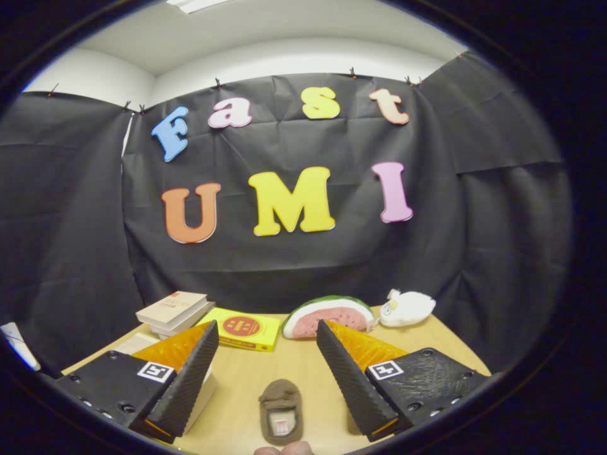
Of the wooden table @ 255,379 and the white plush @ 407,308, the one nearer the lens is the wooden table.
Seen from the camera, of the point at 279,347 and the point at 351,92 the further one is the point at 351,92.
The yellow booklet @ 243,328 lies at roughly 56 cm from the camera.
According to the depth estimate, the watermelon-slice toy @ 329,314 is 57 cm from the camera.
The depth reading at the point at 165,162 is 88 cm.
